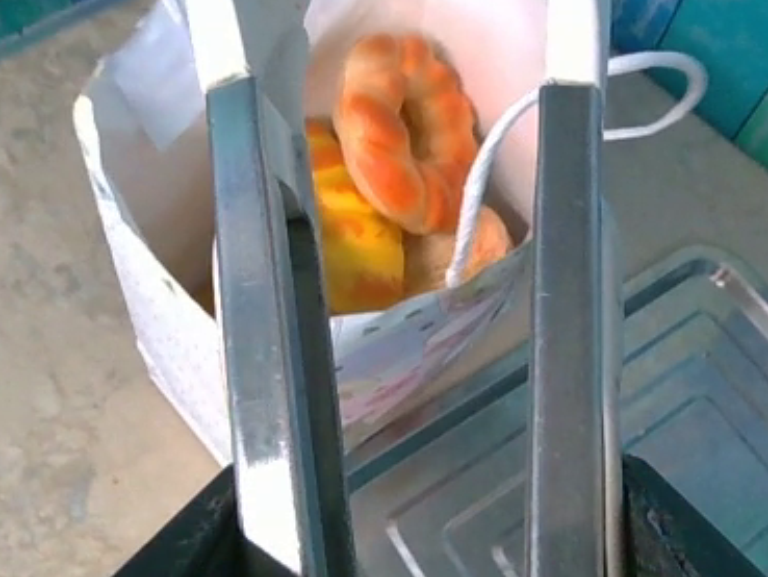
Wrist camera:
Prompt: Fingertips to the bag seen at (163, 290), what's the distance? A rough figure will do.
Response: Approximately 7 in.

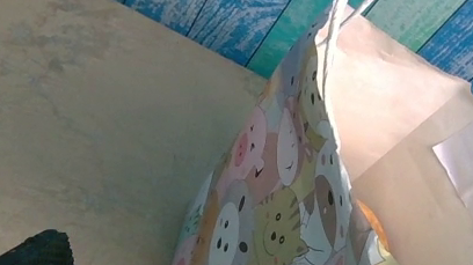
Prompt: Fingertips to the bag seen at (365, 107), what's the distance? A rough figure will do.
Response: Approximately 10 in.

